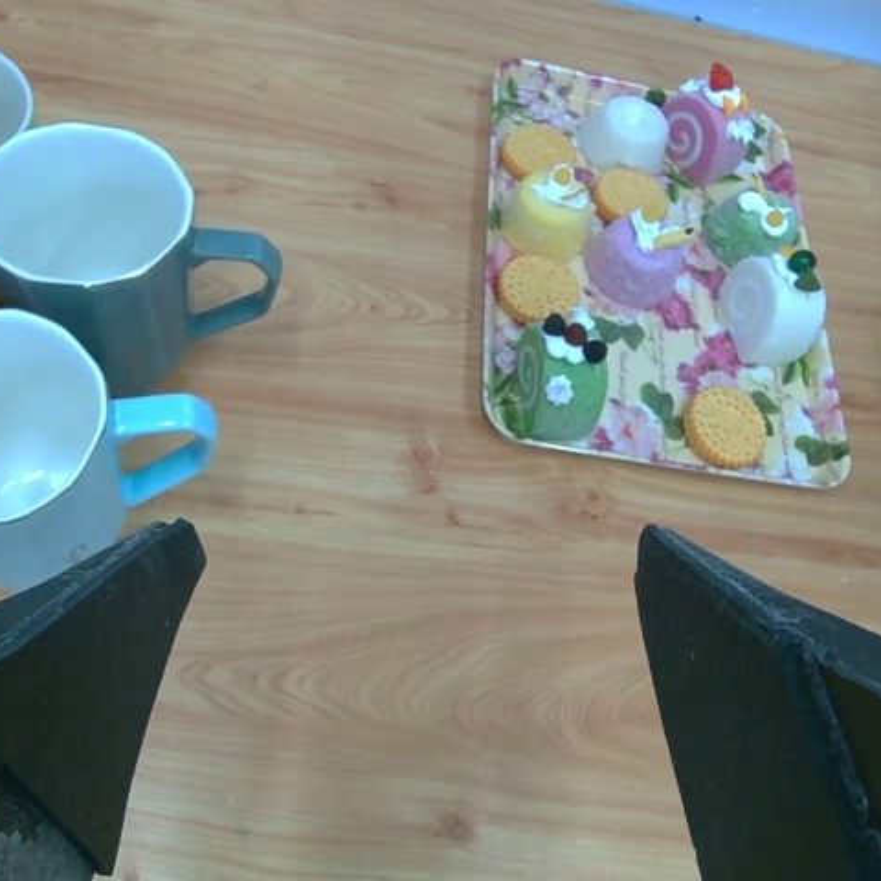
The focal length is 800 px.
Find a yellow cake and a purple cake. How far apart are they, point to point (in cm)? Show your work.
Yellow cake: at (547, 210), depth ≈ 46.0 cm
Purple cake: at (635, 252), depth ≈ 45.6 cm
Gap in the image plane ≈ 5.6 cm
Depth gap = 46.0 - 45.6 = 0.4 cm
Straight-line distance = √(gap in the image plane² + depth gap²) = √(5.6² + 0.4²) = 5.6 cm
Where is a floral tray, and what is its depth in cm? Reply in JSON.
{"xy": [672, 356], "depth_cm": 46.4}
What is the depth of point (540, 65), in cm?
54.5
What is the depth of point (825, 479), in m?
0.441
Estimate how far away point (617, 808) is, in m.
0.352
